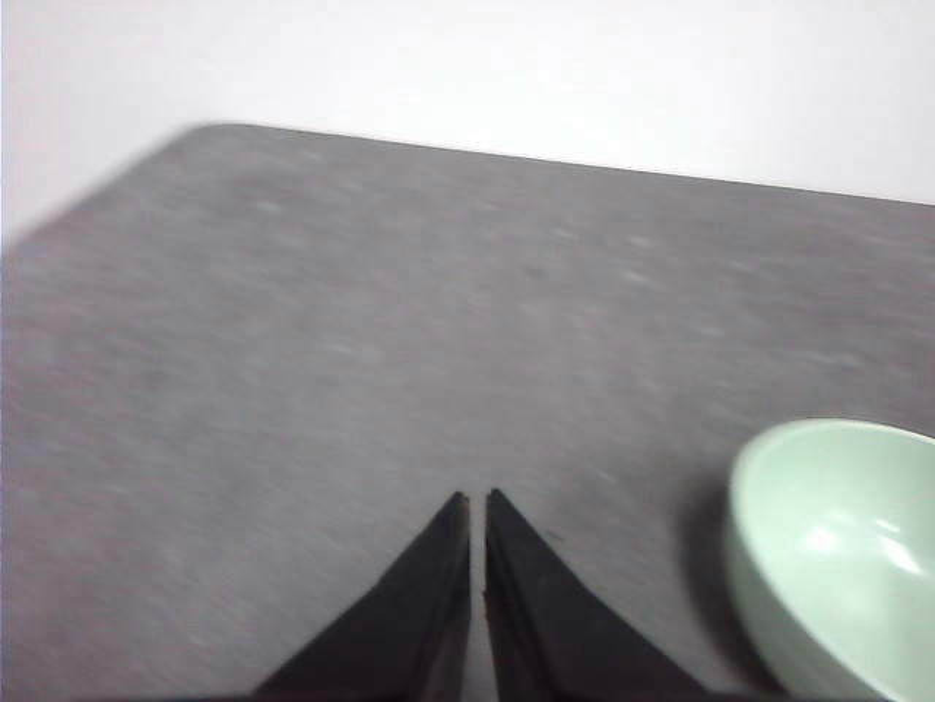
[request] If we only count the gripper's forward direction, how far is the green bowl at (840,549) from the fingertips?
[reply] 11.9 centimetres
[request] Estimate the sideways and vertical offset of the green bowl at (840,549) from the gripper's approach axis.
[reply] Right 14.5 centimetres, then down 9.8 centimetres
